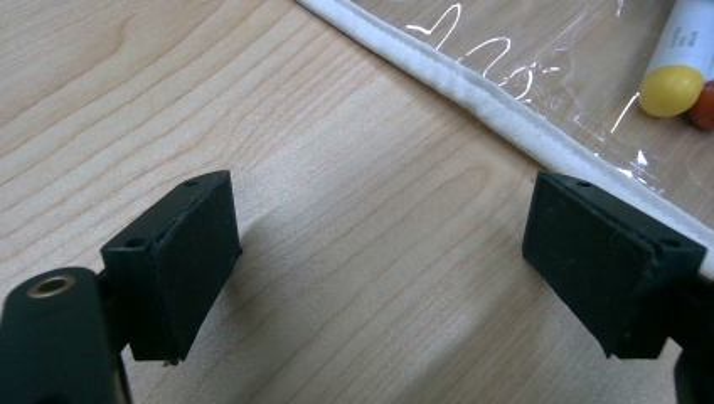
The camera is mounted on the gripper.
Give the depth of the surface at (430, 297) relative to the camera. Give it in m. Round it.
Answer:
0.10 m.
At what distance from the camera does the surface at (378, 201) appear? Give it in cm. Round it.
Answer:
11 cm.
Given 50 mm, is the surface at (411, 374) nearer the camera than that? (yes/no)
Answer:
No.
